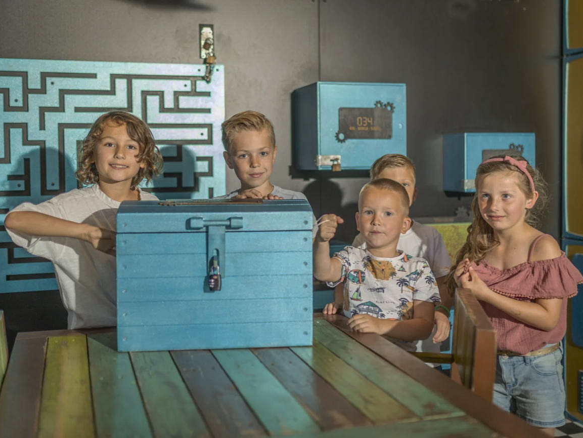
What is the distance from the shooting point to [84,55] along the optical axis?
137 inches

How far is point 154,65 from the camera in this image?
358cm

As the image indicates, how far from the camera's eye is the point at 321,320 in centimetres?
210

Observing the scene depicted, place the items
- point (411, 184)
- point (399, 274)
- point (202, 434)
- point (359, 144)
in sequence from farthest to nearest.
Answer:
point (359, 144) > point (411, 184) > point (399, 274) > point (202, 434)

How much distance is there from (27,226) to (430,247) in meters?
1.66

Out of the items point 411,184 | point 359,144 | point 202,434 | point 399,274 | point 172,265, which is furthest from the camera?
point 359,144

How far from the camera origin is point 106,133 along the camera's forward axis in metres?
2.39

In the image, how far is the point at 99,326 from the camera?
2.10 meters

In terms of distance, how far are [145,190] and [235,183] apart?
53 centimetres

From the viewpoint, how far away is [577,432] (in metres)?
3.81

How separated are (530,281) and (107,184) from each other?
160cm

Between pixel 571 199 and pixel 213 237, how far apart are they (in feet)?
10.6

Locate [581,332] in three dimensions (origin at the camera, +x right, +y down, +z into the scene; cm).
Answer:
(179, 70, 394)

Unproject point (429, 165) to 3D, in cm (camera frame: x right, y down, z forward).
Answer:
(88, -34, 411)

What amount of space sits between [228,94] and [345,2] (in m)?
0.92

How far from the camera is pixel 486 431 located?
1.24 m

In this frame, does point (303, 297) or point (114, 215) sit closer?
point (303, 297)

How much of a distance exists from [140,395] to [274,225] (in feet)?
1.89

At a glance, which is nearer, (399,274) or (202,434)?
(202,434)

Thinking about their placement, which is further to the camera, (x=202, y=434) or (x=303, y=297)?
(x=303, y=297)

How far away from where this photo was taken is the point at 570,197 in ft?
13.8

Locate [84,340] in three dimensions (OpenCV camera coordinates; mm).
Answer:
(-602, 353, 1857)

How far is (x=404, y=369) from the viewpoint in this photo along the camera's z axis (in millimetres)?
1577
